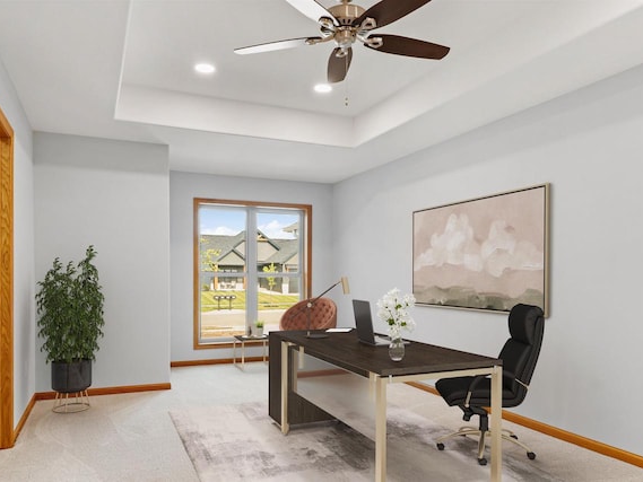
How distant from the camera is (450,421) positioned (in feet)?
14.3

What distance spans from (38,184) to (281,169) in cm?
286

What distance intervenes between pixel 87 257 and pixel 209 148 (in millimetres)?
1685

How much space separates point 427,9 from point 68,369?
13.5 feet

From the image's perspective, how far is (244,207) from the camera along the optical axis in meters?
7.53

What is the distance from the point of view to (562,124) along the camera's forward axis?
4.02m

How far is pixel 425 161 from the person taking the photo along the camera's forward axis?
5.61 metres

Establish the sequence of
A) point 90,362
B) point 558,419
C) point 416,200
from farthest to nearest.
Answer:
point 416,200, point 90,362, point 558,419

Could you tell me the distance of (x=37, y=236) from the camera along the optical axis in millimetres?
5061

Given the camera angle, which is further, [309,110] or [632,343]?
[309,110]

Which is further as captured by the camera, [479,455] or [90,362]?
[90,362]

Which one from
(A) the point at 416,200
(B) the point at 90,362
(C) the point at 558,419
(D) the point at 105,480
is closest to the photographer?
(D) the point at 105,480

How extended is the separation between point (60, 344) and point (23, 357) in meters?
0.31

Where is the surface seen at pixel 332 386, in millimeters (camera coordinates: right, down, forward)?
(74, 955, 3411)

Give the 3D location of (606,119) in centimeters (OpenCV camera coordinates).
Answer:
(200, -86, 368)

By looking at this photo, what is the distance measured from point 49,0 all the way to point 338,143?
10.9ft

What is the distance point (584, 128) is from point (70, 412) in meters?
4.84

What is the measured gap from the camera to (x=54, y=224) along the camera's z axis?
5.12 metres

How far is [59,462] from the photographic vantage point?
11.4 ft

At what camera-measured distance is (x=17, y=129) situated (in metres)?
4.08

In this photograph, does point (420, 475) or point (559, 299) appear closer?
point (420, 475)

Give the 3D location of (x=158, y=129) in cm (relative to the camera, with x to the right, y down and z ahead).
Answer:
(-154, -106, 491)

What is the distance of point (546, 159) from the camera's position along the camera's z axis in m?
4.15
